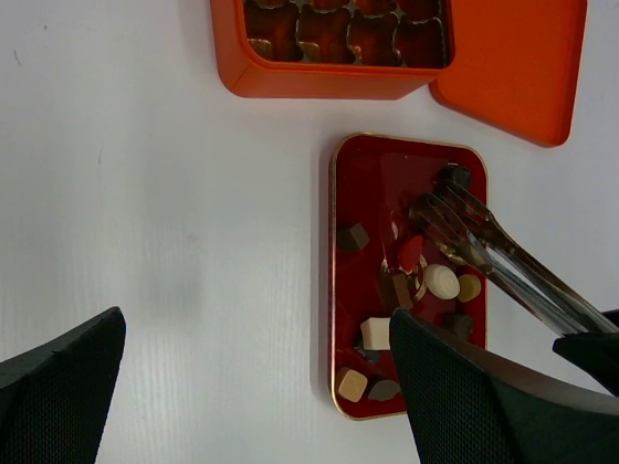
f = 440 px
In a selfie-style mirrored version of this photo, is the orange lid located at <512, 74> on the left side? yes
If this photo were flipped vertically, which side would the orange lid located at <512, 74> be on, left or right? right
